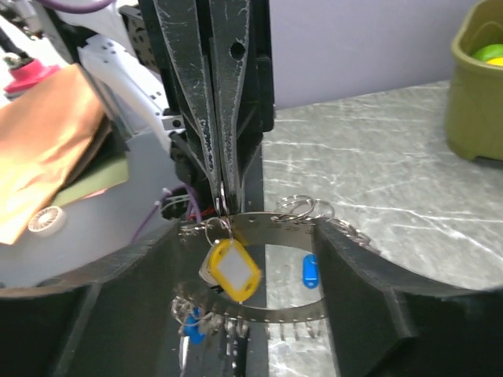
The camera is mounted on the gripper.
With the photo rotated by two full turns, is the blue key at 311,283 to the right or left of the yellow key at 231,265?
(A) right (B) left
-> (A) right
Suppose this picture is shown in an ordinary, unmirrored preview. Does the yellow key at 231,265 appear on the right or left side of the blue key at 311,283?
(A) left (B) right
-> (A) left
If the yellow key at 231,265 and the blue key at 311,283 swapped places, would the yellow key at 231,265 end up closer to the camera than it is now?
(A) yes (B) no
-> (B) no
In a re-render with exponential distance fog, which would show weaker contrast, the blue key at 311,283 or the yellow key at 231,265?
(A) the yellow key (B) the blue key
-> (B) the blue key
